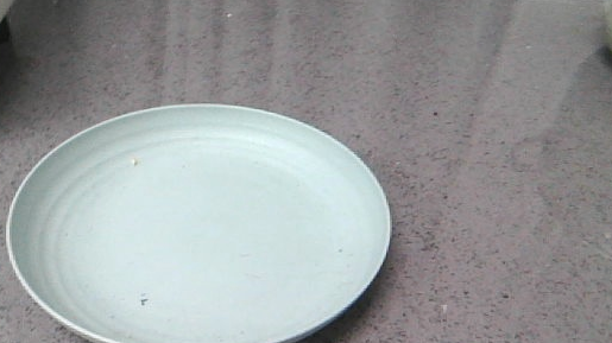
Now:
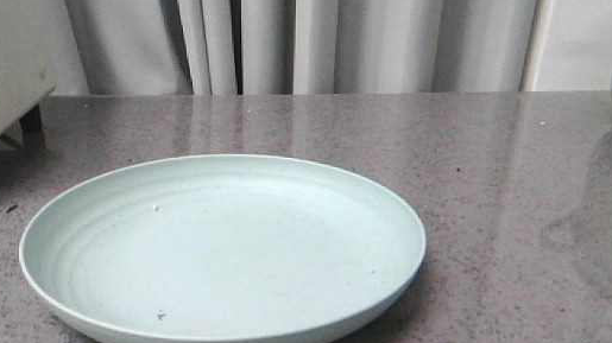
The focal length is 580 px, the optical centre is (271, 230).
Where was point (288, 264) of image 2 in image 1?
[262, 239]
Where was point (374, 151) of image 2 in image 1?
[355, 83]
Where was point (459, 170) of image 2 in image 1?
[436, 114]
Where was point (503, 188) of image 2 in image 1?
[475, 139]
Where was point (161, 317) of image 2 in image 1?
[143, 302]
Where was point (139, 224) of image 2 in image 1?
[119, 185]
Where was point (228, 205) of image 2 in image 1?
[206, 161]
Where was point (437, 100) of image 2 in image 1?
[427, 6]
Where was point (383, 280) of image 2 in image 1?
[348, 263]
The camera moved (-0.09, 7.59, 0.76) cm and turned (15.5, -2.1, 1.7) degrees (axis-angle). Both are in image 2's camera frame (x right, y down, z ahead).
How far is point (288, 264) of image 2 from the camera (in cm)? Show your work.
Same point in image 1: (262, 239)
Lens distortion: small
Corrected for the turn = (262, 239) rotated by (-15.5, 2.1, -1.7) degrees = (286, 401)
Parallax in y = 401 - 264 = 137 px
Pixels from centre = 401 - 230 = 171 px
Depth = (focal length * move down - pixels from centre * move ahead) / parallax = (580 * 7.59 - 171 * 0.76) / 137 = (4402.2 - 129.96) / 137 = 4272.24 / 137 = 31.2 cm
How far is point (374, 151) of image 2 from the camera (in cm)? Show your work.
Same point in image 1: (355, 83)
Lens distortion: small
Corrected for the turn = (355, 83) rotated by (-15.5, 2.1, -1.7) degrees = (372, 240)
Parallax in y = 240 - 151 = 89 px
Pixels from centre = 240 - 230 = 10 px
Depth = (focal length * move down - pixels from centre * move ahead) / parallax = (580 * 7.59 - 10 * 0.76) / 89 = (4402.2 - 7.6) / 89 = 4394.6 / 89 = 49.4 cm
